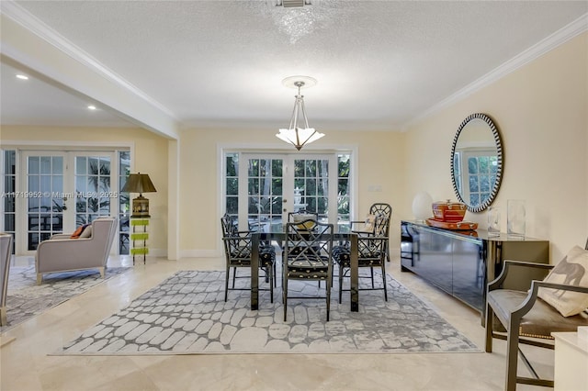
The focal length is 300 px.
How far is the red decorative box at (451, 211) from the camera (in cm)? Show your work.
Edges: (432, 207), (466, 210)
True size ≈ 37.2 cm
Apparent size = √((466 - 432)² + (210 - 207)²) = 34 px
Depth = focal length × true size / apparent size = 300 × 37.2 / 34 = 328.2 cm
